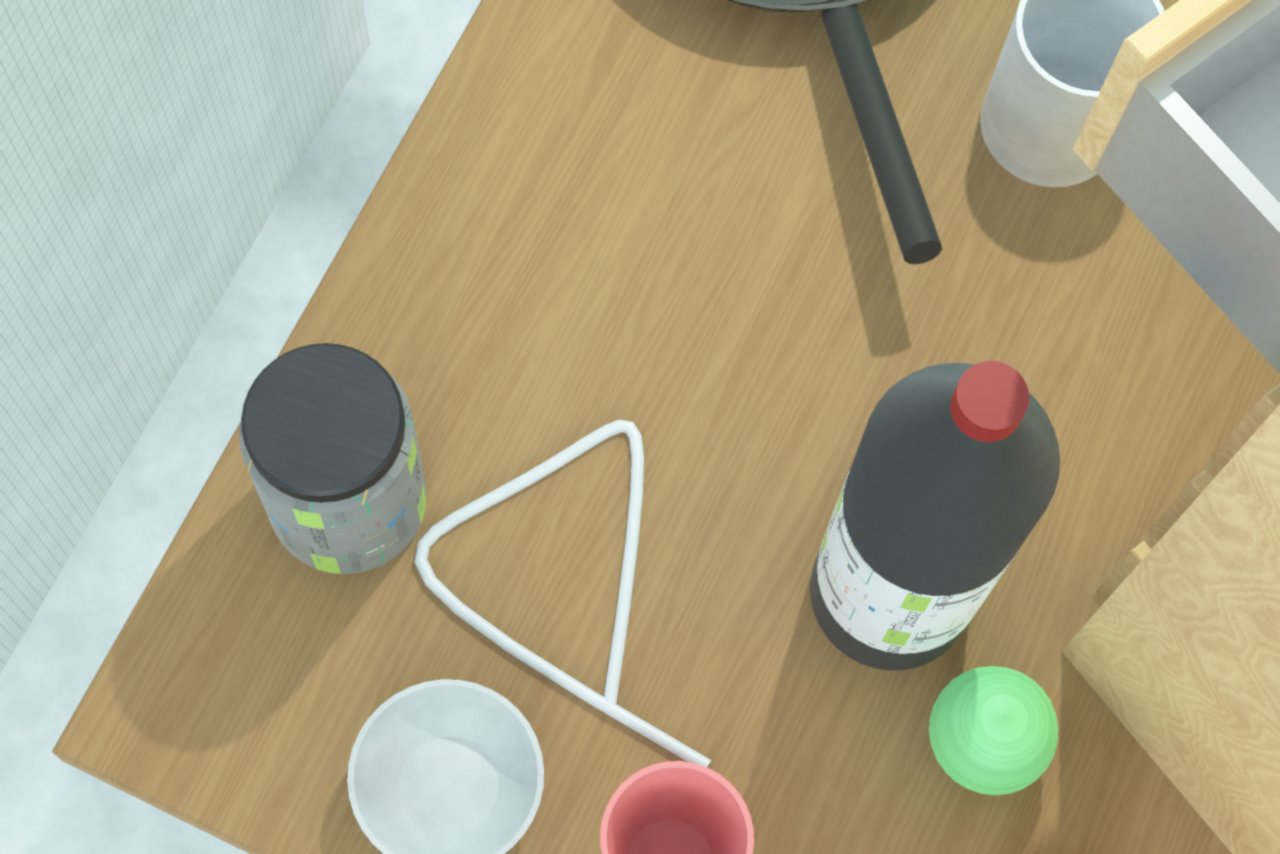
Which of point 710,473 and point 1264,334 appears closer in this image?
point 1264,334

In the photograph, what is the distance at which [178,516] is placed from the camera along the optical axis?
2.01 m

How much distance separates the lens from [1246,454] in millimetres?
886

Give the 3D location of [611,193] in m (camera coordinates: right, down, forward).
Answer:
(-0.016, -0.134, 1.291)

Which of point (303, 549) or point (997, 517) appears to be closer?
point (997, 517)

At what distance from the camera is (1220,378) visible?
1.26 meters

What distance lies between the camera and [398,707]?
1.16m

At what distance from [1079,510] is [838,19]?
0.31 m

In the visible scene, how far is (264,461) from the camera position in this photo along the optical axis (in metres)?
1.09

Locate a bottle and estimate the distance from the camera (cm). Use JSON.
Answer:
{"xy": [932, 512], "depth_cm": 97.3}

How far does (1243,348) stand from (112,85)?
83.9 cm

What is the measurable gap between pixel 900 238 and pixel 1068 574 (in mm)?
204

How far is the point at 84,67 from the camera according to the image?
1582mm

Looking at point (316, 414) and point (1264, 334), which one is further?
point (316, 414)

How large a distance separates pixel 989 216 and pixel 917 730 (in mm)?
304

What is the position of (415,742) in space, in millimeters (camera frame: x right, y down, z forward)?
(-117, 165, 1178)

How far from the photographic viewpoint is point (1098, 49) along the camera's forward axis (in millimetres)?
1293

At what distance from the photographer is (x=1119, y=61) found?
83.9 cm
